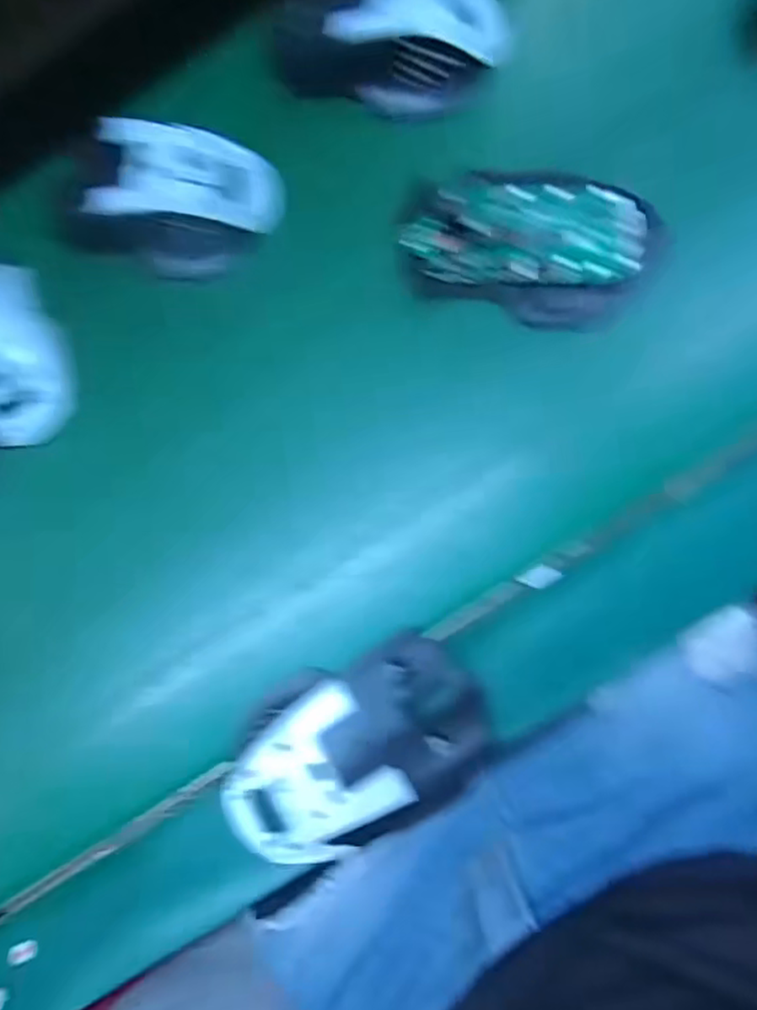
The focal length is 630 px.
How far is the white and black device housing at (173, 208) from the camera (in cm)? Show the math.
Endpoints: (80, 159), (274, 231)
Physical size ≈ 10.5 cm
Size in the image = sqrt((274 - 80)^2 + (231 - 159)^2) = 207 px
Distance = focal length * physical size / size in the image = 630 * 10.5 / 207 = 32.0 cm
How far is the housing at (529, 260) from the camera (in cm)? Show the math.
Endpoints: (405, 207), (645, 275)
Physical size ≈ 11.6 cm
Size in the image = sqrt((645 - 405)^2 + (275 - 207)^2) = 249 px
Distance = focal length * physical size / size in the image = 630 * 11.6 / 249 = 29.3 cm
